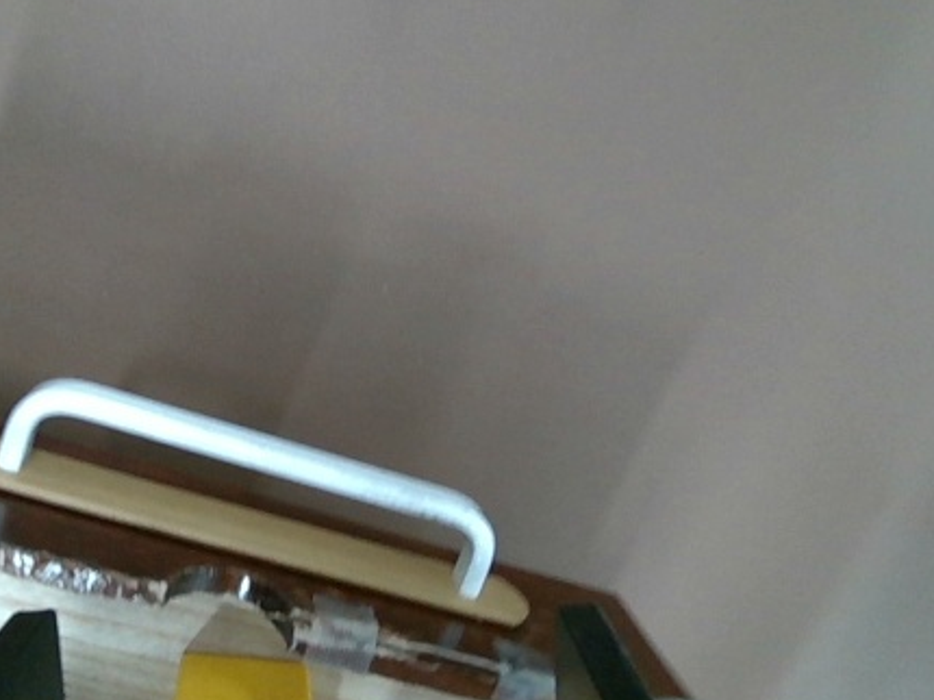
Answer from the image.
- Which way should the gripper drift, left or right, to bump into the white handle?
= left
- If the camera swivels sideways, in which direction, right or left, does the white handle get centred before it is lost?
= left
